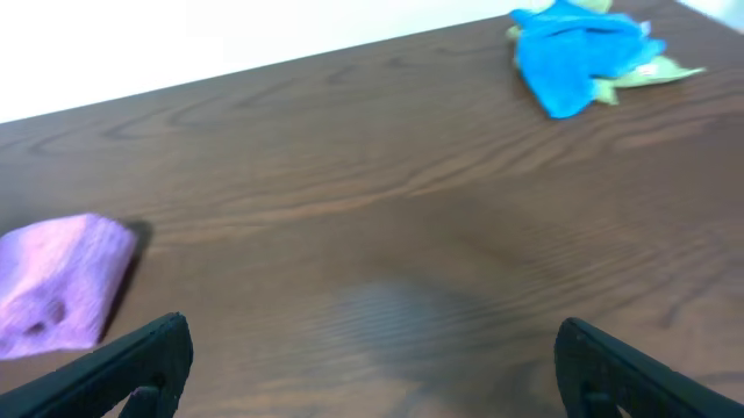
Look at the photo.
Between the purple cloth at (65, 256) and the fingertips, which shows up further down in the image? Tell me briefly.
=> In the image, the fingertips appear further down.
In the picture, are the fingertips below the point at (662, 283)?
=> Yes.
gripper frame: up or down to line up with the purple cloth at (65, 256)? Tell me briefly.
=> It's down.
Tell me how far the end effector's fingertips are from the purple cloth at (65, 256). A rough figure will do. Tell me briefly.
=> Something like 36 centimetres.
